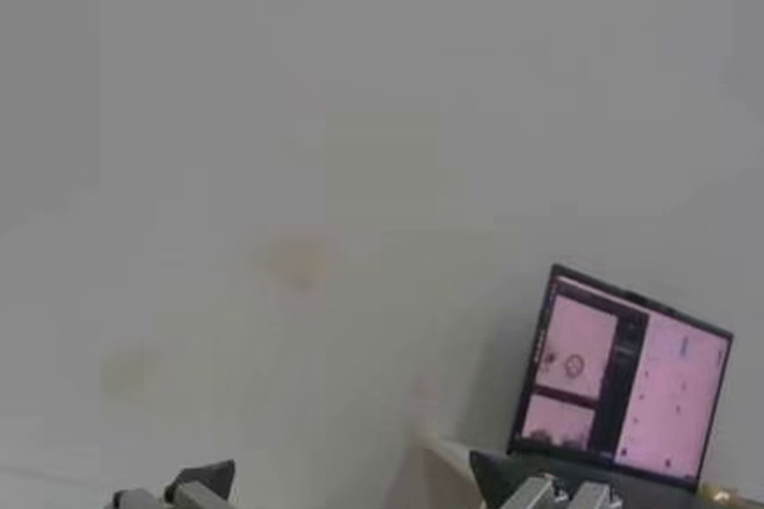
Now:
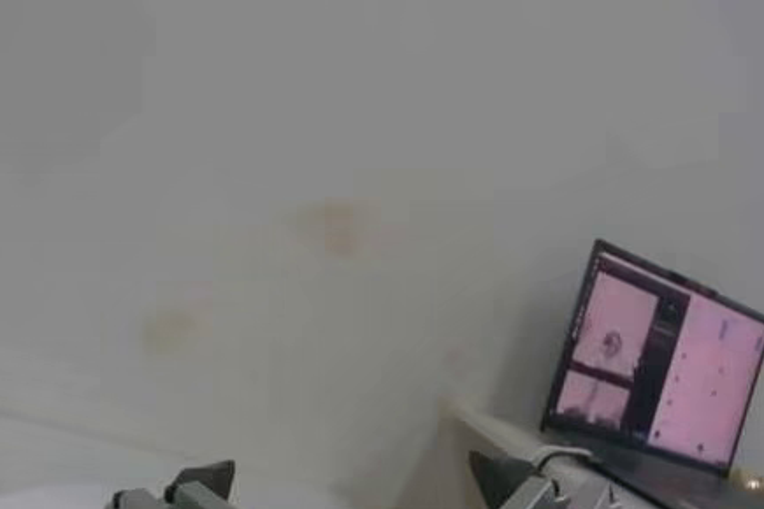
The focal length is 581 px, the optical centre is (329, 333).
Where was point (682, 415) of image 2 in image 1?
[648, 431]
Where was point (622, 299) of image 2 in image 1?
[582, 321]
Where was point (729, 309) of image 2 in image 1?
[689, 326]
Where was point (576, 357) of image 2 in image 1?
[539, 380]
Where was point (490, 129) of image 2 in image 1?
[444, 159]
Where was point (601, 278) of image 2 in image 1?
[560, 301]
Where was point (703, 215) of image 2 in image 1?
[658, 233]
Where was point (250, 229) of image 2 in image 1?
[208, 267]
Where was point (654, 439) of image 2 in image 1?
[621, 457]
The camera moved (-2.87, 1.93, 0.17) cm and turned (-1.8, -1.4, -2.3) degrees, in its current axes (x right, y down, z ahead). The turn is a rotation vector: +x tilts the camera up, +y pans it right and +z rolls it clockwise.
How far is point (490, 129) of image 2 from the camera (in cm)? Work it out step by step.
In image 1: (444, 159)
Lens distortion: small
With the camera's turn undone = (444, 159) rotated by (1.8, 1.4, 2.3) degrees = (467, 143)
Shift in x = 467 − 490 = -23 px
Pixels from centre = 467 − 329 = 138 px
Depth = (focal length × move right − pixels from centre × move ahead) ÷ shift = (581 × (-2.87) − 138 × 0.17) ÷ (-23) = (-1667.47 − 23.46) ÷ (-23) = -1690.93 ÷ (-23) = 73.5 cm
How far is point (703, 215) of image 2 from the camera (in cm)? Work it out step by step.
In image 1: (658, 233)
Lens distortion: small
With the camera's turn undone = (658, 233) rotated by (1.8, 1.4, 2.3) degrees = (683, 226)
Shift in x = 683 − 703 = -20 px
Pixels from centre = 683 − 329 = 354 px
Depth = (focal length × move right − pixels from centre × move ahead) ÷ shift = (581 × (-2.87) − 354 × 0.17) ÷ (-20) = (-1667.47 − 60.18) ÷ (-20) = -1727.65 ÷ (-20) = 86.4 cm
